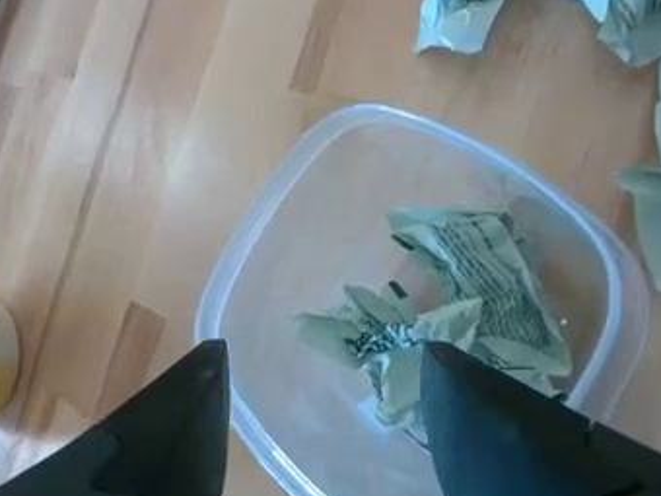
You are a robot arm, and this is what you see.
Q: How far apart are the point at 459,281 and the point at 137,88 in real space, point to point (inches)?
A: Around 7.0 in.
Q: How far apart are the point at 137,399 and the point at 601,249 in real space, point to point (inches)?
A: Around 3.2 in.
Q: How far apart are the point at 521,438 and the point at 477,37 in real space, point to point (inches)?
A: Around 5.4 in.
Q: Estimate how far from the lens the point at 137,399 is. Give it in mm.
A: Around 79 mm.
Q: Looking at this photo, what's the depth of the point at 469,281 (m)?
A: Around 0.165 m.
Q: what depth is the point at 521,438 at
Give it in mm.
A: Around 74 mm.
